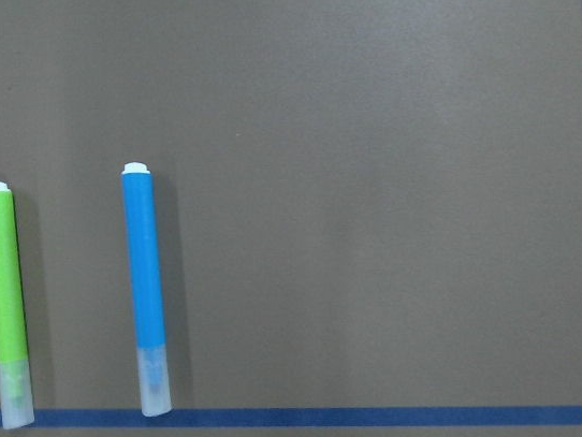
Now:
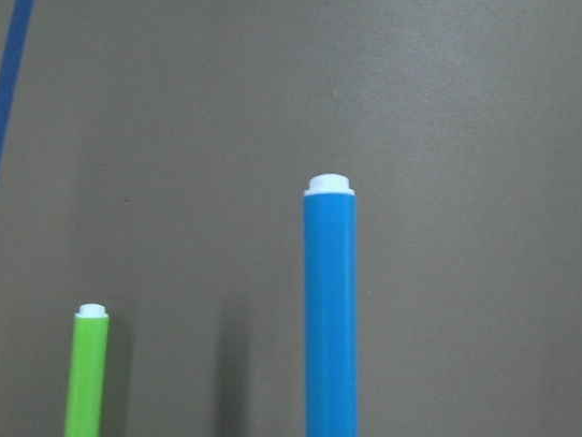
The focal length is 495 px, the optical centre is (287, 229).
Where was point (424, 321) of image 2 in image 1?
[291, 151]
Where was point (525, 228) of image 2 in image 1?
[376, 48]
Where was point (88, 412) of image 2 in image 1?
[2, 271]
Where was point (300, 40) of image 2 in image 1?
out of view
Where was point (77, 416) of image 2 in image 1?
out of view
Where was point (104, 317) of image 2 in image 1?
[4, 190]
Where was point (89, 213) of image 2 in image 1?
out of view
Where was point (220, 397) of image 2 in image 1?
[118, 246]
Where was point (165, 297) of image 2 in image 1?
[58, 168]
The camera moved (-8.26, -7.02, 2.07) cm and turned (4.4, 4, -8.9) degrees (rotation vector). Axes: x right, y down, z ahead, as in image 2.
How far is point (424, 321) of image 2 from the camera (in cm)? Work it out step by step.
In image 1: (291, 151)
Lens distortion: small
Corrected for the turn = (291, 151) rotated by (-4.4, -4, 8.9) degrees = (266, 188)
Parallax in x = 266 − 424 = -158 px
Pixels from centre = 266 − 287 = -21 px
Depth = (focal length × move right − pixels from centre × move ahead) / parallax = (495 × (-8.26) − (-21) × 2.07) / (-158) = (-4088.7 − (-43.47)) / (-158) = -4045.23 / (-158) = 25.6 cm
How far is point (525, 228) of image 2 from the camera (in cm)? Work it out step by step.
In image 1: (376, 48)
Lens distortion: small
Corrected for the turn = (376, 48) rotated by (-4.4, -4, 8.9) degrees = (362, 104)
Parallax in x = 362 − 525 = -163 px
Pixels from centre = 362 − 287 = 75 px
Depth = (focal length × move right − pixels from centre × move ahead) / parallax = (495 × (-8.26) − 75 × 2.07) / (-163) = (-4088.7 − 155.25) / (-163) = -4243.95 / (-163) = 26.0 cm
